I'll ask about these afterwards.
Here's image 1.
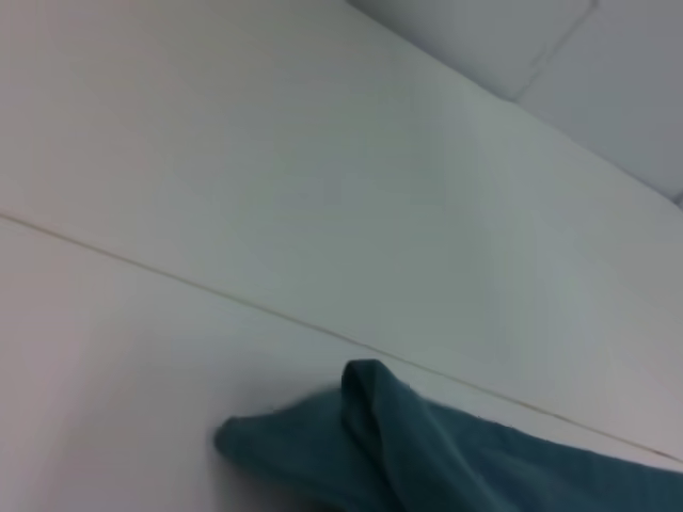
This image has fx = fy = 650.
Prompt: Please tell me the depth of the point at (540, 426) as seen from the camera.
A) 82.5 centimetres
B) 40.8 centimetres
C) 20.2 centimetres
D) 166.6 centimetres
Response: B) 40.8 centimetres

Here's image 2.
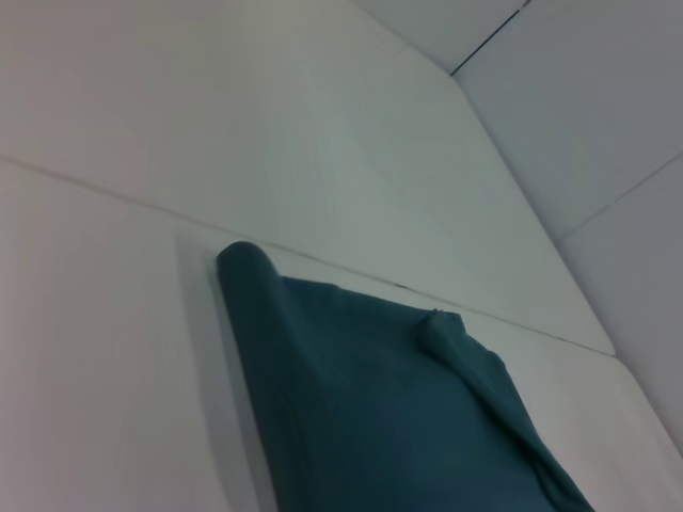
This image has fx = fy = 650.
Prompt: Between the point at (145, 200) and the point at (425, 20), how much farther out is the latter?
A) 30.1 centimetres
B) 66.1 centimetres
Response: B) 66.1 centimetres

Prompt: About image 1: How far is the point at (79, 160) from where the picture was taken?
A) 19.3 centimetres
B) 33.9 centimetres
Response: B) 33.9 centimetres

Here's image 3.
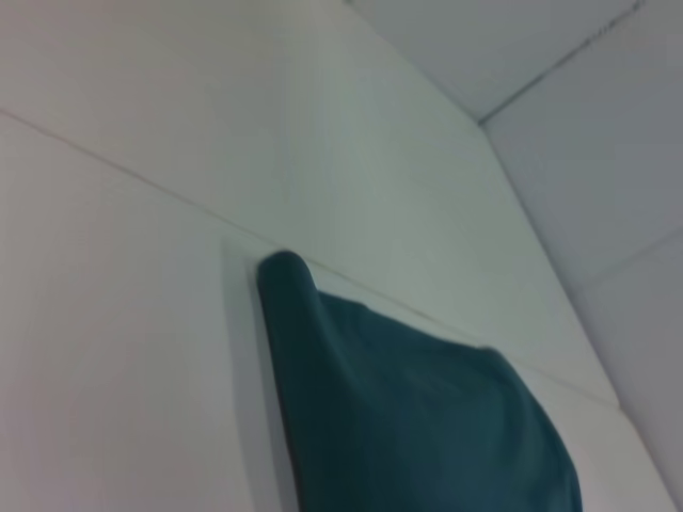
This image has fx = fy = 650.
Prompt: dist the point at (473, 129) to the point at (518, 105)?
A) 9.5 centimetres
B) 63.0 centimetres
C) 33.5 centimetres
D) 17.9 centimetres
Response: A) 9.5 centimetres

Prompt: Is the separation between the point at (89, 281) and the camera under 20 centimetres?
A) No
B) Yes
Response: A) No

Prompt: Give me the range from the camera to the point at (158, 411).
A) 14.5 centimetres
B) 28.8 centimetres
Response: B) 28.8 centimetres

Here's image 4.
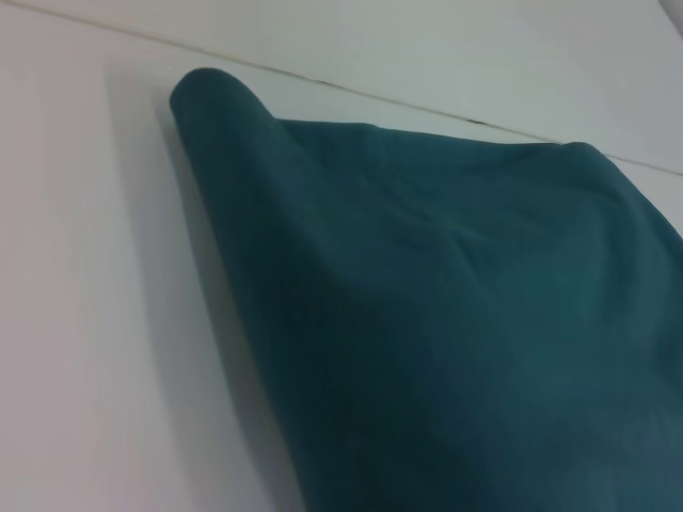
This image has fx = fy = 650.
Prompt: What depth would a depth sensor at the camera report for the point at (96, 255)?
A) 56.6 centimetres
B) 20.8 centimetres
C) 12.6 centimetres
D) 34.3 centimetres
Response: B) 20.8 centimetres

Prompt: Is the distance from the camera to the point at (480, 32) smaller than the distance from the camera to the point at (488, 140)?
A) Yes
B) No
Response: B) No

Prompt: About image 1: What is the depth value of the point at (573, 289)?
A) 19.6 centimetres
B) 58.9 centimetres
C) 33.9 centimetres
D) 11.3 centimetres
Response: B) 58.9 centimetres

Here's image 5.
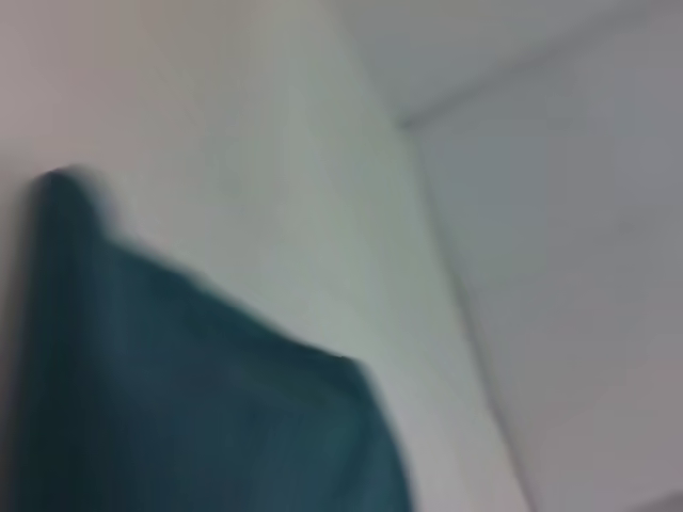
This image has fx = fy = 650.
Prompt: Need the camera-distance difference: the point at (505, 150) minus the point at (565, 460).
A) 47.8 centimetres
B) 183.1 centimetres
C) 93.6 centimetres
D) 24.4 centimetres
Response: D) 24.4 centimetres

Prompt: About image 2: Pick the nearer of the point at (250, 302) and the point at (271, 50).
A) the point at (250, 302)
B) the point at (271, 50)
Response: A) the point at (250, 302)

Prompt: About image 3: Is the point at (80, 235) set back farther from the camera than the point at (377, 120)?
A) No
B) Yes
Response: A) No

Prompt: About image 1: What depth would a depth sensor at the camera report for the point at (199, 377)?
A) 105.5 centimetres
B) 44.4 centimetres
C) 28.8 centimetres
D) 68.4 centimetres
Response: C) 28.8 centimetres

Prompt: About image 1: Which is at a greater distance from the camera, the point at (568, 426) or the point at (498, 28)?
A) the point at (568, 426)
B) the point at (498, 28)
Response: B) the point at (498, 28)

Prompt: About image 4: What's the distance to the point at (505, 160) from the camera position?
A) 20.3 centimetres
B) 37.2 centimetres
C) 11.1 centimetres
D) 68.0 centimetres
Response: B) 37.2 centimetres

